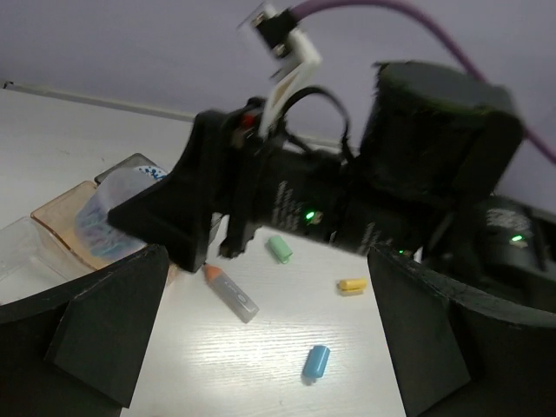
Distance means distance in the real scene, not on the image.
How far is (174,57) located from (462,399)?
670 millimetres

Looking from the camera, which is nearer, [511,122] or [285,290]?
[511,122]

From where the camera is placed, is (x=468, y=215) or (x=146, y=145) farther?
(x=146, y=145)

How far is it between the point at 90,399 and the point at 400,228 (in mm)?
166

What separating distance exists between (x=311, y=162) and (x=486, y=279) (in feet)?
0.382

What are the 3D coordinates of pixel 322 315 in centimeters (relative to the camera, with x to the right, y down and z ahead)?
(6.1, 14.7, 49.0)

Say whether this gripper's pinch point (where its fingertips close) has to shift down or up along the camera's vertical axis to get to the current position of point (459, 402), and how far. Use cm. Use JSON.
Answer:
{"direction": "down", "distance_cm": 2.8}

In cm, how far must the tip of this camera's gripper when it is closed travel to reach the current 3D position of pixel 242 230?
6.6

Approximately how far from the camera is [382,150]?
0.172 meters

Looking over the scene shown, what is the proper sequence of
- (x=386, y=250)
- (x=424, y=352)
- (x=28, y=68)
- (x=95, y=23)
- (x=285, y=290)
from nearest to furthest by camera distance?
(x=424, y=352)
(x=386, y=250)
(x=285, y=290)
(x=95, y=23)
(x=28, y=68)

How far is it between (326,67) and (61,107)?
0.489 metres

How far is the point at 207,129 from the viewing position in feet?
0.575

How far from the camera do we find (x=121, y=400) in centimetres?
10.8

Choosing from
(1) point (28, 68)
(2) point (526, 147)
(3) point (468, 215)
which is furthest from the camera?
(2) point (526, 147)

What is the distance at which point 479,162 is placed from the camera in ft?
0.535

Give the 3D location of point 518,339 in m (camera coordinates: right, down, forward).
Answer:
(0.041, 0.022, 0.058)

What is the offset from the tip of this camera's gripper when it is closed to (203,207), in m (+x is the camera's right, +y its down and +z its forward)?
(-0.038, -0.020, 0.046)

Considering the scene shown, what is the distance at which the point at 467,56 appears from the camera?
2.275 feet

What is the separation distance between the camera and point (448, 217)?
0.616ft

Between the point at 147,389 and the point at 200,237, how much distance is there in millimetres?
252

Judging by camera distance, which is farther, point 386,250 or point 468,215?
point 468,215

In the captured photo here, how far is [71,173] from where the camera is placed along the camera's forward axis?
0.502 m

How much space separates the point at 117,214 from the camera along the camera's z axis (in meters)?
0.230

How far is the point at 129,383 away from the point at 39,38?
2.173 ft

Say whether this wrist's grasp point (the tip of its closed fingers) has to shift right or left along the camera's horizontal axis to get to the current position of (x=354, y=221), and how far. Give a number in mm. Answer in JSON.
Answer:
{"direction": "right", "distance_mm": 50}

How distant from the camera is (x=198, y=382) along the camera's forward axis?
1.257ft

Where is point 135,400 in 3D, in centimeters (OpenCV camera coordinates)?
(-15.1, 19.6, 35.2)
